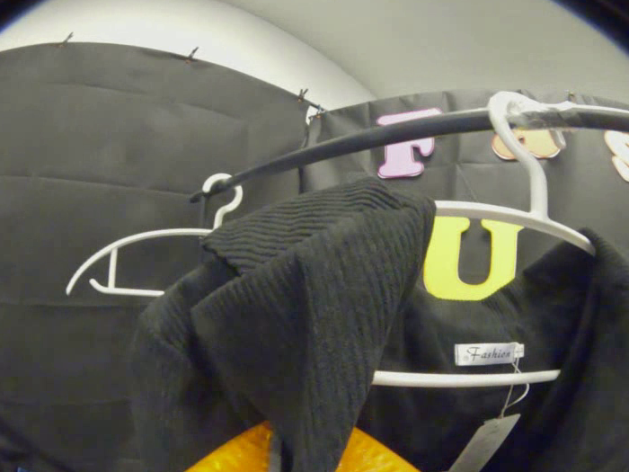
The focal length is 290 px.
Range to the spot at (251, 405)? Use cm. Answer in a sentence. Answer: The camera's distance to the spot at (251, 405) comes out to 10.3 centimetres.
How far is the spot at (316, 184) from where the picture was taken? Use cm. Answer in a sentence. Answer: The depth of the spot at (316, 184) is 131.2 centimetres.
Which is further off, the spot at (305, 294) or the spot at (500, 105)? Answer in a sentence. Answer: Between the spot at (305, 294) and the spot at (500, 105), the more distant from the lens is the spot at (500, 105).
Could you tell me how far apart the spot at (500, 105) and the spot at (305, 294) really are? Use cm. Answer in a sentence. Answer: Measured point to point, the spot at (500, 105) and the spot at (305, 294) are 18.1 centimetres apart.
